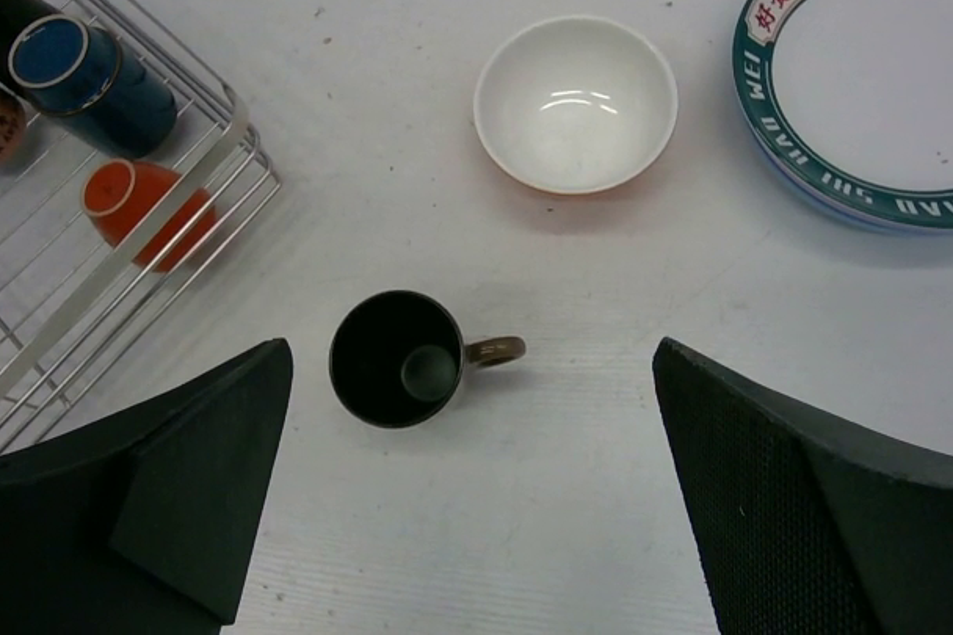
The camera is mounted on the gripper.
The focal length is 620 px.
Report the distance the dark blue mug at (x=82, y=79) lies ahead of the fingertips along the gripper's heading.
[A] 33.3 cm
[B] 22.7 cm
B
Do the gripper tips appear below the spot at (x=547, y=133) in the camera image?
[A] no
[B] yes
B
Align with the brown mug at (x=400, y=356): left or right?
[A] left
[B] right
A
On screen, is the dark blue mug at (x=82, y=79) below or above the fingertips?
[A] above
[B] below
A
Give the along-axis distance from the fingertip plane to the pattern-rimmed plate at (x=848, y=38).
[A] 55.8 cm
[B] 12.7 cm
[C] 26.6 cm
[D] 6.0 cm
C
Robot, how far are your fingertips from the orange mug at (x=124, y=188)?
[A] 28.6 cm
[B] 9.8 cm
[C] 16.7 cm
A
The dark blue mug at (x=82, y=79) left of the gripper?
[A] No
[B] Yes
B
